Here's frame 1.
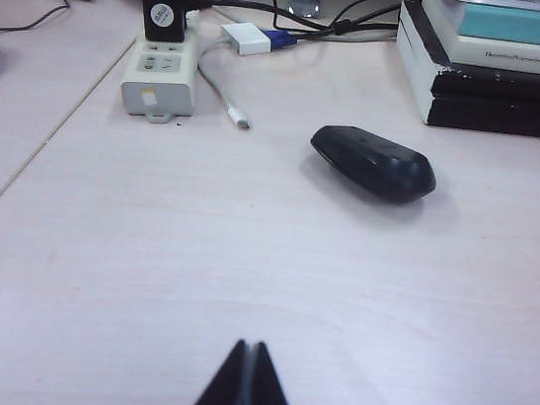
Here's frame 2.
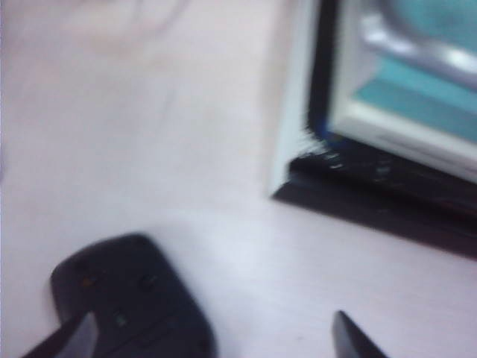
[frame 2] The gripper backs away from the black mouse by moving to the right.
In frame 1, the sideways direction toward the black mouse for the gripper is right.
